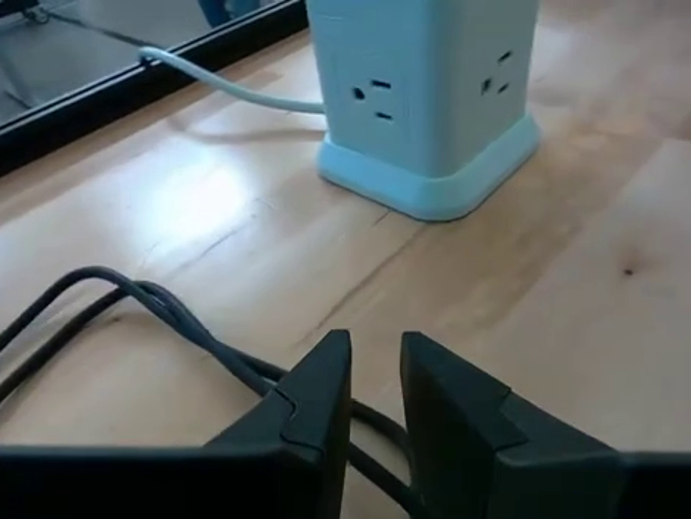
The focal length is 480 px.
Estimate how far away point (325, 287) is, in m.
0.174
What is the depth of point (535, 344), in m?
0.143
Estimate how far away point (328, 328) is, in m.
0.160
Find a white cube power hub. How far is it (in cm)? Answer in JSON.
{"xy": [422, 59], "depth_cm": 15.6}
